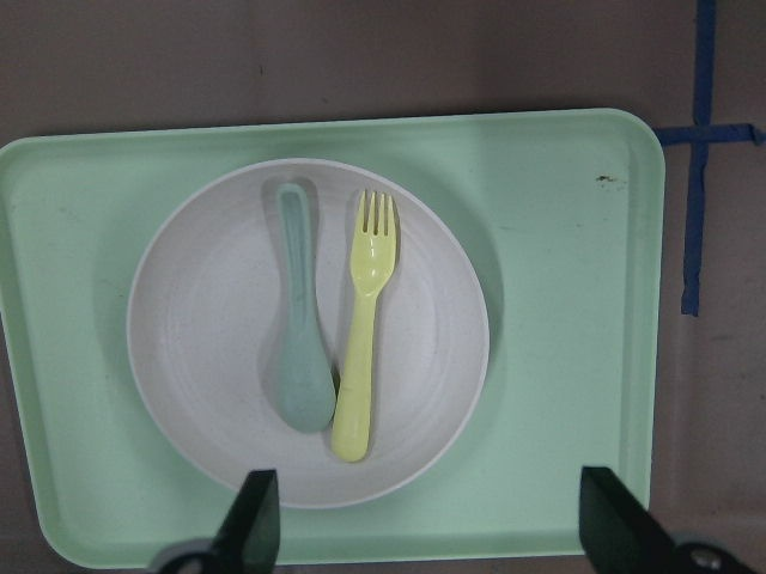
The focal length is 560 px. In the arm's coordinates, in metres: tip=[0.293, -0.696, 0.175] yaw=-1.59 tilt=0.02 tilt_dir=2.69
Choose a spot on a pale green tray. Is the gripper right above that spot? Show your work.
Pale green tray: pixel (548, 196)
Spot straight below the gripper: (410, 351)
Gap right in the image ≈ 0.079 m
Gap up in the image ≈ 0.089 m
Image right, in the arm's axes = (cos(yaw), sin(yaw)) = (cos(-1.59), sin(-1.59)) = (-0.019, -1.000)
Image up, in the arm's axes = (-sin(yaw), cos(yaw)) = (1.000, -0.019)
Move = gap right × image right + gap up × image up = 0.079 × (-0.019, -1.000) + 0.089 × (1.000, -0.019) = (0.087, -0.081) m
Target = tip + move = (0.293, -0.696) + (0.087, -0.081) = (0.380, -0.777) m
Distance to move = √(0.087² + (-0.081)²) = 0.119 m
Lined up (within 0.02 m)? 0.119 ≥ 0.02, so no
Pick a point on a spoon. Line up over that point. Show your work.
Spoon: pixel (306, 389)
Spot straight below the gripper: (410, 351)
Gap right in the image ≈ -0.062 m
Gap up in the image ≈ -0.020 m
Image right, in the arm's axes = (cos(yaw), sin(yaw)) = (cos(-1.59), sin(-1.59)) = (-0.019, -1.000)
Image up, in the arm's axes = (-sin(yaw), cos(yaw)) = (1.000, -0.019)
Move = gap right × image right + gap up × image up = -0.062 × (-0.019, -1.000) + (-0.020) × (1.000, -0.019) = (-0.019, 0.062) m
Target = tip + move = (0.293, -0.696) + (-0.019, 0.062) = (0.274, -0.634) m
Distance to move = √((-0.019)² + 0.062²) = 0.065 m
Lined up before moving (within 0.02 m)? 0.065 ≥ 0.02, so no
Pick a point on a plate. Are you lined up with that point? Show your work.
Plate: pixel (206, 307)
Spot straight below the gripper: (410, 351)
Gap right in the image ≈ -0.118 m
Gap up in the image ≈ 0.030 m
Image right, in the arm's axes = (cos(yaw), sin(yaw)) = (cos(-1.59), sin(-1.59)) = (-0.019, -1.000)
Image up, in the arm's axes = (-sin(yaw), cos(yaw)) = (1.000, -0.019)
Move = gap right × image right + gap up × image up = -0.118 × (-0.019, -1.000) + 0.030 × (1.000, -0.019) = (0.032, 0.117) m
Target = tip + move = (0.293, -0.696) + (0.032, 0.117) = (0.325, -0.579) m
Distance to move = √(0.032² + 0.117²) = 0.121 m
Lined up (within 0.02 m)? 0.121 ≥ 0.02, so no
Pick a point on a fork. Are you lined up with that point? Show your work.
Fork: pixel (374, 245)
Spot straight below the gripper: (410, 351)
Gap right in the image ≈ -0.019 m
Gap up in the image ≈ 0.064 m
Image right, in the arm's axes = (cos(yaw), sin(yaw)) = (cos(-1.59), sin(-1.59)) = (-0.019, -1.000)
Image up, in the arm's axes = (-sin(yaw), cos(yaw)) = (1.000, -0.019)
Move = gap right × image right + gap up × image up = -0.019 × (-0.019, -1.000) + 0.064 × (1.000, -0.019) = (0.064, 0.018) m
Target = tip + move = (0.293, -0.696) + (0.064, 0.018) = (0.357, -0.678) m
Distance to move = √(0.064² + 0.018²) = 0.066 m
Lined up (within 0.02 m)? 0.066 ≥ 0.02, so no
